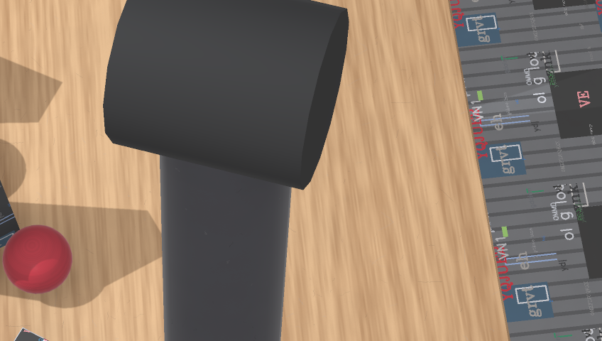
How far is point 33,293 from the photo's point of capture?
1.35 metres

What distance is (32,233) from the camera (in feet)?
4.38

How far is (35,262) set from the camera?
1.32 m

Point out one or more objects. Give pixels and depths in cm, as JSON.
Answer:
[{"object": "ball", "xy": [37, 259], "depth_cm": 132.5}]

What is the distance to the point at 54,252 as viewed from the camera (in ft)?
4.37

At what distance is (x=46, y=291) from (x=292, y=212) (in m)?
0.22

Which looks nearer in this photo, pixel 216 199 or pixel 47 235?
pixel 216 199

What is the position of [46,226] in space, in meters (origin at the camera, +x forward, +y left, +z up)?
(1.351, 0.209, -0.046)

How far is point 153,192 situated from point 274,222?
1.673 feet

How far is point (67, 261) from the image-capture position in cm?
134.2

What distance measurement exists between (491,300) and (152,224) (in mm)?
292

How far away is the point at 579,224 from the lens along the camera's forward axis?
2.30m

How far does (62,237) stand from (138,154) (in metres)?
0.12

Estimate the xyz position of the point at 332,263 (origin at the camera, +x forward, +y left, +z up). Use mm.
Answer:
(1379, -26, -78)

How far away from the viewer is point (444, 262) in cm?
137.8

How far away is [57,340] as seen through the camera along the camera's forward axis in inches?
53.20

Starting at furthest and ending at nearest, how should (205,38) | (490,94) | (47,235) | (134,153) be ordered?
(490,94), (134,153), (47,235), (205,38)

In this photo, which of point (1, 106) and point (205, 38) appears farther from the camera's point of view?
point (1, 106)
